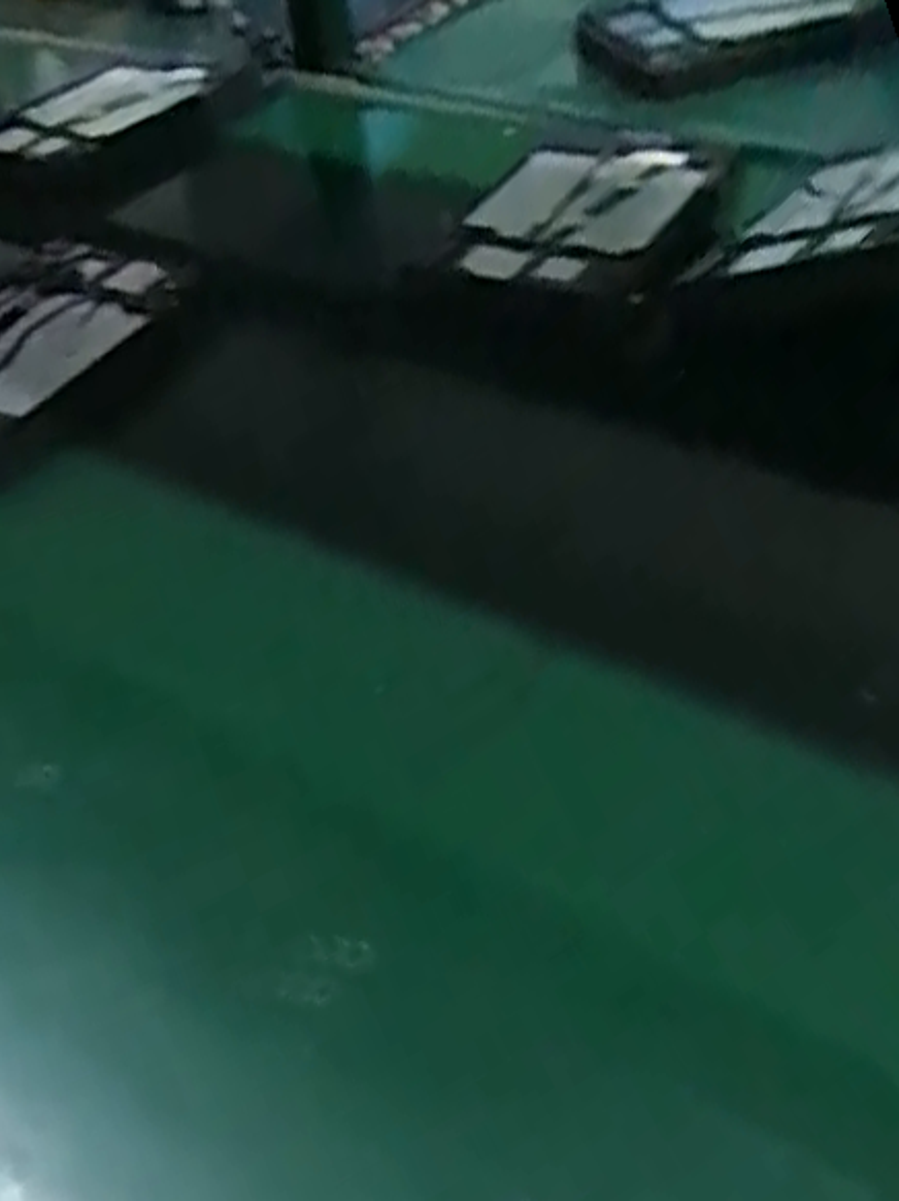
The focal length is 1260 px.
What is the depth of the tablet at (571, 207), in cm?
88.4
